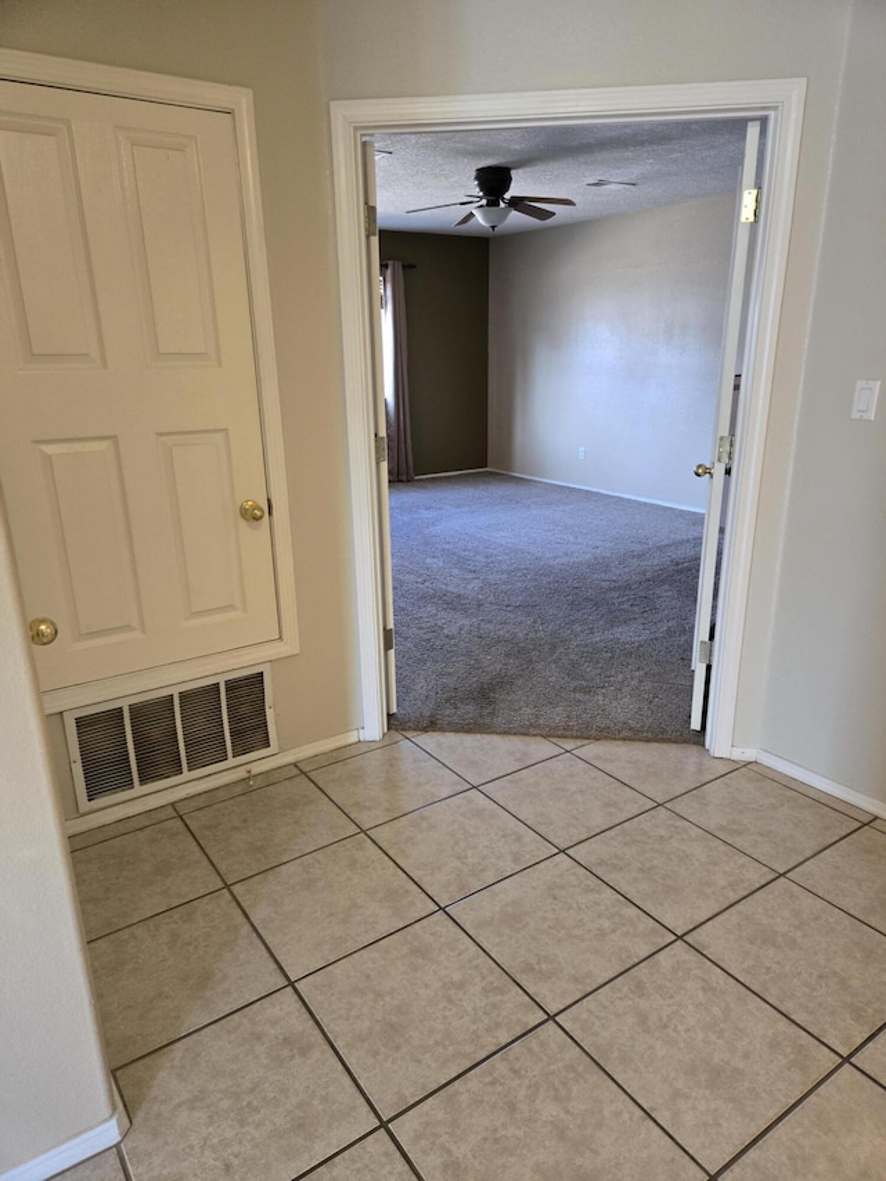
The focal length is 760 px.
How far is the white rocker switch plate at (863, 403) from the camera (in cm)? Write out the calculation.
Opposite edges: (868, 380), (861, 421)
Actual span: about 11.7 cm
Span in pixels = sqrt((868 - 861)^2 + (421 - 380)^2) = 42 px
Depth = focal length * actual span / span in pixels = 760 * 11.7 / 42 = 211.7 cm
